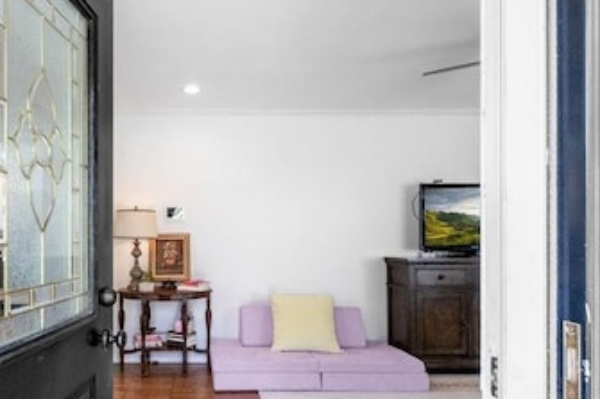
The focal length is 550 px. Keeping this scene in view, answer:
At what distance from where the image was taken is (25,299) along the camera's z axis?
3.86 ft

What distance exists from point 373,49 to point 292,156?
1788mm

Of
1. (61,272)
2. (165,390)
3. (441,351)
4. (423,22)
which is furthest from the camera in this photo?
(441,351)

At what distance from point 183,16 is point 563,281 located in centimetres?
273

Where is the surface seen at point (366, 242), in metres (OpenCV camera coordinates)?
(0.61, 0.43, 5.53)

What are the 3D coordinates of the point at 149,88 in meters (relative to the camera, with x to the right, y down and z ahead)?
(-1.25, -0.92, 4.48)

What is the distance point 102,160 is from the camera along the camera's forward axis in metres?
1.63

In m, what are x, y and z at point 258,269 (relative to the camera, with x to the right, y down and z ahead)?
(-0.41, 0.68, 5.31)

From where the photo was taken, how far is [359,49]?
3842mm

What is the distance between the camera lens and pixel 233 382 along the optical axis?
419 centimetres

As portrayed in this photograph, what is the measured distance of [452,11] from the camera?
328cm

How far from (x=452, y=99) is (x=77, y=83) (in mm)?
4260

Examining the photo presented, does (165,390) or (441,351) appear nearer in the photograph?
(165,390)

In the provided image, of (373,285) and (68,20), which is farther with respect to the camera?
(373,285)

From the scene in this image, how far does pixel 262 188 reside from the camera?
5.39m

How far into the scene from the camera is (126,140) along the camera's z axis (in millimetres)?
5139

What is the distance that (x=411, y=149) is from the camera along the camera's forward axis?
5.70 meters

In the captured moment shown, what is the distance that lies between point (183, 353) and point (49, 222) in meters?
3.64

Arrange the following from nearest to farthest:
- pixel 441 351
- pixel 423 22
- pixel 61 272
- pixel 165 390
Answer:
pixel 61 272
pixel 423 22
pixel 165 390
pixel 441 351

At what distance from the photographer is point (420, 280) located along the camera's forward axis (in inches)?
197

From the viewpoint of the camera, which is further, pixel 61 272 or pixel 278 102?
pixel 278 102

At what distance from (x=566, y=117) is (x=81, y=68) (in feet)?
4.13

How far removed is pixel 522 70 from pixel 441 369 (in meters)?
4.58
